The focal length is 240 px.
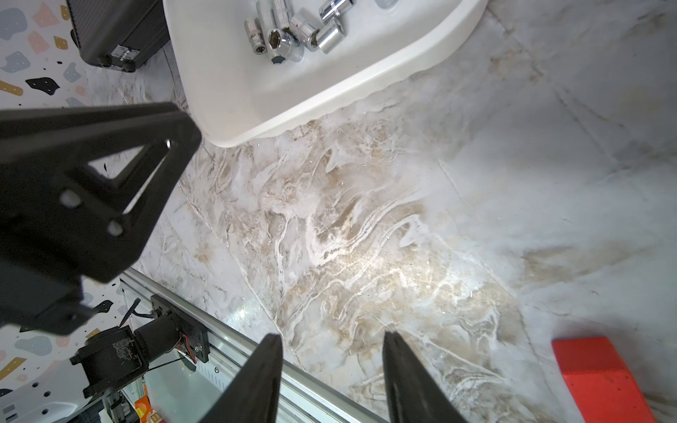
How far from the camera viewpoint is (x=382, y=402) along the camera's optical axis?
0.805 ft

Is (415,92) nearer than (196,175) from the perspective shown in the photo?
Yes

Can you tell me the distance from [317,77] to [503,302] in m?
0.224

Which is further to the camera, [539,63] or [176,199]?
[176,199]

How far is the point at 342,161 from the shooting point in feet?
0.714

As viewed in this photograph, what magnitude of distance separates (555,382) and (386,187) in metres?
0.172

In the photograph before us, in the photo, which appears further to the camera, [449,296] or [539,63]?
[449,296]

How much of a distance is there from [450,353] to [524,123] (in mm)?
171

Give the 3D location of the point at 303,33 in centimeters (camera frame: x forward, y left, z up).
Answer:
(20.2, 2.5, 14.0)

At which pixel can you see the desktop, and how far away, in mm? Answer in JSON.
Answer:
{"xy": [403, 220], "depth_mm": 198}

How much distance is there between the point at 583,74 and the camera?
0.425 ft

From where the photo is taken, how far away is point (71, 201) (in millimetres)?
98

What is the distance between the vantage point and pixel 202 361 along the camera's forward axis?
440mm

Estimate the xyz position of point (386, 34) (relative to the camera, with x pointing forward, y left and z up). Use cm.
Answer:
(17.5, -3.9, 12.1)

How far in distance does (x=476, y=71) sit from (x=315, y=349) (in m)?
0.296

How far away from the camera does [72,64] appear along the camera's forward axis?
528mm

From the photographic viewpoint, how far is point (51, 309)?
98 millimetres

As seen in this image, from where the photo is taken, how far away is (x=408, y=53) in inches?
4.48
